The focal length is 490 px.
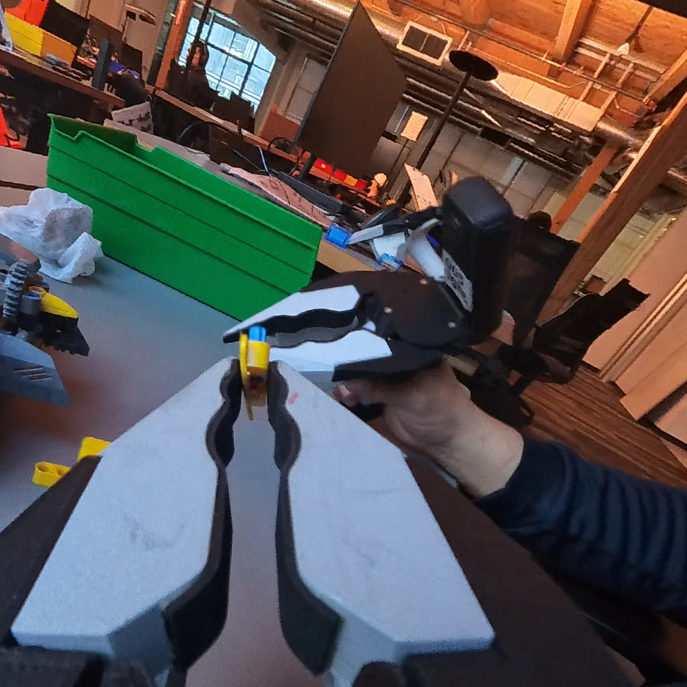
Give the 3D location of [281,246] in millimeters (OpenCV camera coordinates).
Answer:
(-65, -90, 486)

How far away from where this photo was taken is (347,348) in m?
0.325

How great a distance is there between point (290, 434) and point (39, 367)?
154 millimetres

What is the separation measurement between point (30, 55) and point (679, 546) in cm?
260.0

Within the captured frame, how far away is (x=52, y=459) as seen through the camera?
20.8 cm

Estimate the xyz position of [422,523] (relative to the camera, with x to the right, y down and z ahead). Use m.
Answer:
(0.012, 0.030, 0.081)

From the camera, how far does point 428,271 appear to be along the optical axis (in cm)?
86.9

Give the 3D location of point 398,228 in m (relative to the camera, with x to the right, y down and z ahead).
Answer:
(0.074, -0.169, 0.815)

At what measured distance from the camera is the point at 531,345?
10.064 ft

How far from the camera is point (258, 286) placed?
0.502m

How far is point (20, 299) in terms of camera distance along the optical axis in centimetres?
19.4

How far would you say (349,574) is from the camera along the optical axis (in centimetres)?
6.9

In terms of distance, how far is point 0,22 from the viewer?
169.3cm

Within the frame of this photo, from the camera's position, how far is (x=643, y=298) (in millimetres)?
3115
